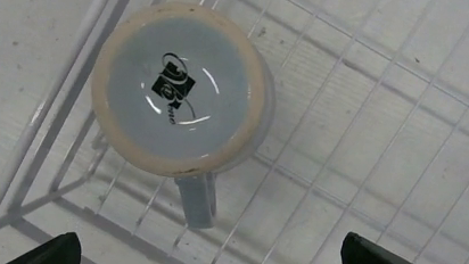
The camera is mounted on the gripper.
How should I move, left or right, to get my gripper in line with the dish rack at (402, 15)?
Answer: right
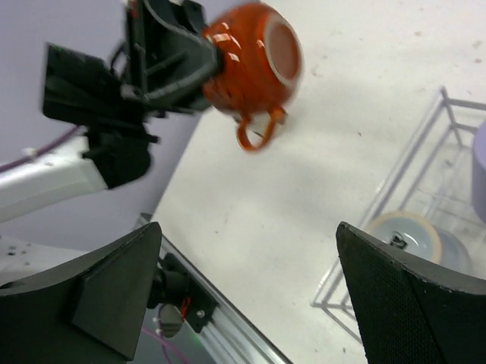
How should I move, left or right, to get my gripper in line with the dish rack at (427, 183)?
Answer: right
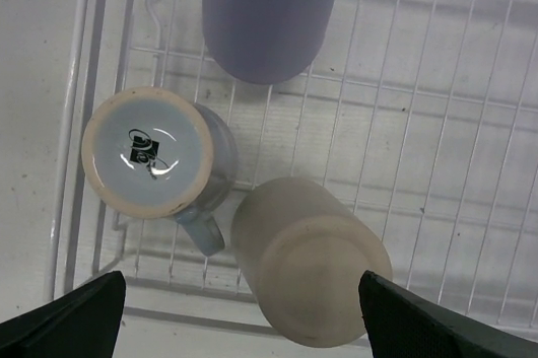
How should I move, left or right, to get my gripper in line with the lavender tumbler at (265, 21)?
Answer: right
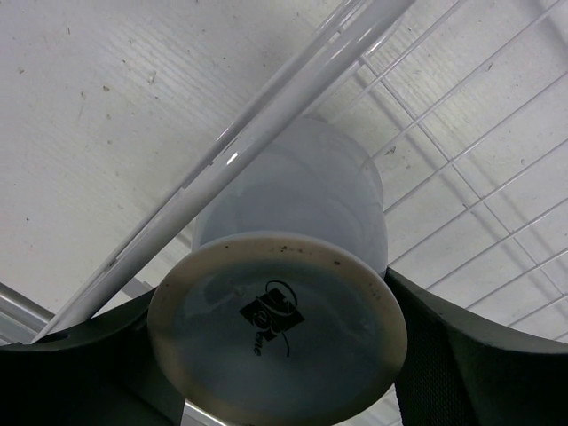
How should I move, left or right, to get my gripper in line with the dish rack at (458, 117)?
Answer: right
